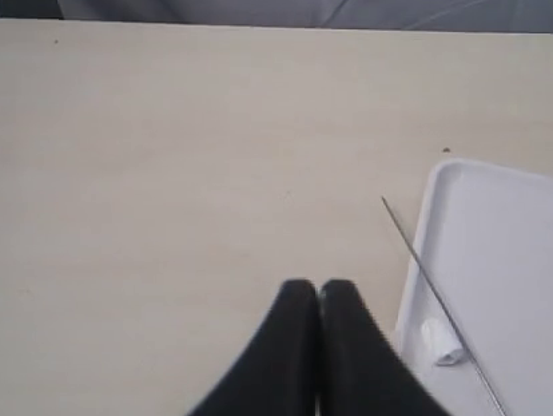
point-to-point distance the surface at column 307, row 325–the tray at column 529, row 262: 42 cm
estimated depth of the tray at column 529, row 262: 47 cm
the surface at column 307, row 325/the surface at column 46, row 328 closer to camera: the surface at column 307, row 325
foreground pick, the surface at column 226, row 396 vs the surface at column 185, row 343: the surface at column 226, row 396
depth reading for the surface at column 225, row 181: 52 cm
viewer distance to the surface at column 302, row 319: 10 cm
